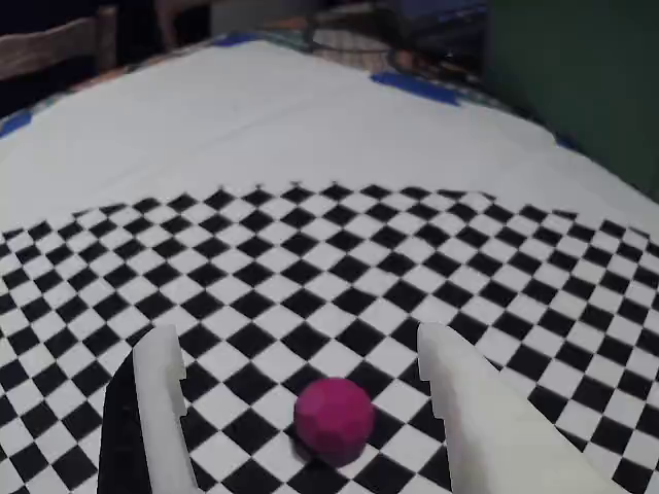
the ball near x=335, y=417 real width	3.4 cm
